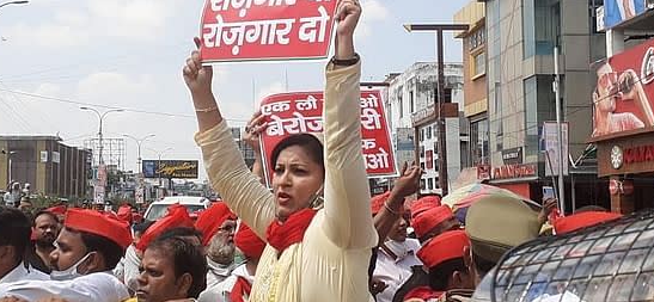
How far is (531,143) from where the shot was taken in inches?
1348

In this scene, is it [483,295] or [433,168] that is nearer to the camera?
[483,295]

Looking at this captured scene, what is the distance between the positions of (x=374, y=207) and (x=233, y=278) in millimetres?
1123

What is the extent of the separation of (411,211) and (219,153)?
401 centimetres

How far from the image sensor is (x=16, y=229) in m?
4.03

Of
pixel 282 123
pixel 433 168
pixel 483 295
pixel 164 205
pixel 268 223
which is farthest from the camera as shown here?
pixel 433 168

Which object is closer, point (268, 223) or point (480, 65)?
point (268, 223)

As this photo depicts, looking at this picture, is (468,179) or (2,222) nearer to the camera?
(2,222)

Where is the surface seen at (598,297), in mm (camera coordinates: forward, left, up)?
(1441, -422, -229)

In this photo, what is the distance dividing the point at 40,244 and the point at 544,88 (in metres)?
29.7

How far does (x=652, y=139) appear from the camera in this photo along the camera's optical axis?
71.1 feet

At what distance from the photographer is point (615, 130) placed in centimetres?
2353

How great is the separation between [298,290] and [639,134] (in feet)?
68.1

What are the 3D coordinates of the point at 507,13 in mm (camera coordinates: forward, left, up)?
(36702, -7212, 5495)

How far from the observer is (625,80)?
22661 mm

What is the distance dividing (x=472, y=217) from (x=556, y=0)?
32.9 m

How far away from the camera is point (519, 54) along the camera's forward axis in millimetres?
35239

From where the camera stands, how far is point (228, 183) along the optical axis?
11.5ft

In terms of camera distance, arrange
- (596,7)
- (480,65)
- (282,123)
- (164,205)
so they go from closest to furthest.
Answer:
(282,123)
(164,205)
(596,7)
(480,65)

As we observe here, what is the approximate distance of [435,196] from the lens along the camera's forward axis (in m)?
7.82

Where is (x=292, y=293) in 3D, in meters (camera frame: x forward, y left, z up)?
(2.88, 0.11, -0.45)

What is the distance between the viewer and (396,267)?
18.2 ft

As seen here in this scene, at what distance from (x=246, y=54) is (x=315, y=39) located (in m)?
0.37
